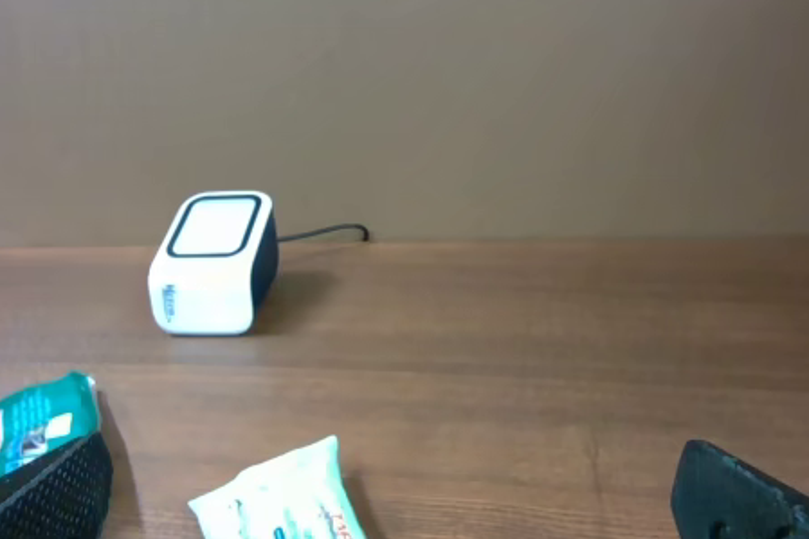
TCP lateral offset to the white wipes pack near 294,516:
1.9 in left
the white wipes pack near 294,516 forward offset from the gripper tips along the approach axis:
5.0 in
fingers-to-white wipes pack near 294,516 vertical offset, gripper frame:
6.2 in down
